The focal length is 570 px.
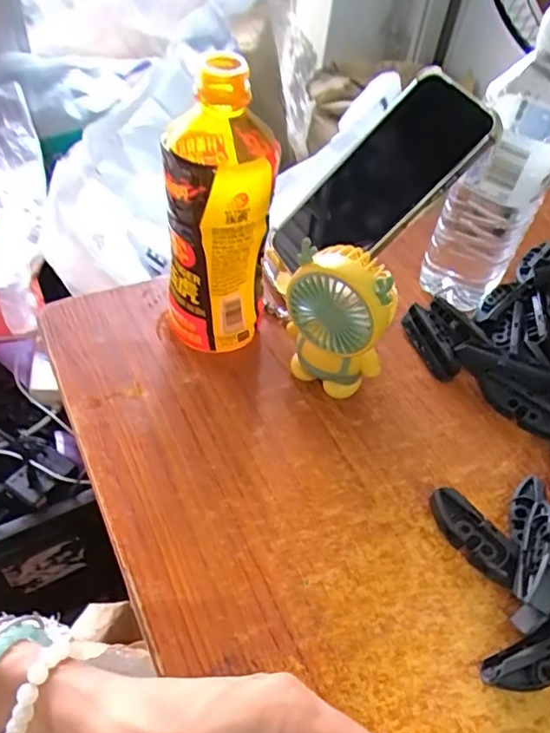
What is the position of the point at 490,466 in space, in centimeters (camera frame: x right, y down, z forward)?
(14.7, 6.8, 39.0)

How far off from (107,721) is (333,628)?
13.8cm

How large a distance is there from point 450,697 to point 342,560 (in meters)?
0.088

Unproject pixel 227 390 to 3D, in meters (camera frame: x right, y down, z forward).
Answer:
(-0.034, 0.018, 0.411)

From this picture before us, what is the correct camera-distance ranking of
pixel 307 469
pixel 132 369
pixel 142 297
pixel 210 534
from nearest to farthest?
pixel 210 534 → pixel 307 469 → pixel 132 369 → pixel 142 297

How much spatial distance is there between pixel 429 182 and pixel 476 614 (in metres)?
0.274

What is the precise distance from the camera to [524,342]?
1.473 feet

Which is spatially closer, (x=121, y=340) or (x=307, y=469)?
(x=307, y=469)

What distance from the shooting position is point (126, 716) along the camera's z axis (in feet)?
0.679

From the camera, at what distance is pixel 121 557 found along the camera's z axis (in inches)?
12.75

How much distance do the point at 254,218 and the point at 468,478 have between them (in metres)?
0.220

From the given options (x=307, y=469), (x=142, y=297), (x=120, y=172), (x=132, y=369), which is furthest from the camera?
(x=120, y=172)

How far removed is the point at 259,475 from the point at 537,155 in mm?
284

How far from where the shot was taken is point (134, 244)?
0.665m

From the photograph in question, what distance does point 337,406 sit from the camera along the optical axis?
1.358 feet

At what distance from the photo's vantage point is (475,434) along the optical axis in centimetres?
40.9

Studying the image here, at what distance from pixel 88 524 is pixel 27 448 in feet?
0.393

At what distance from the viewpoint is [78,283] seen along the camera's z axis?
546 mm

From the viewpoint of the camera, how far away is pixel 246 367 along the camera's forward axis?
1.401 ft

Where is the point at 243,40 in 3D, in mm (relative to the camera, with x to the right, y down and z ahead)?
(-68, -697, 1268)

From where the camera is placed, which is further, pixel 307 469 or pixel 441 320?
pixel 441 320

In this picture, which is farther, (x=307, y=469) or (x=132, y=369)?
(x=132, y=369)

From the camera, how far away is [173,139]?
35.7 cm
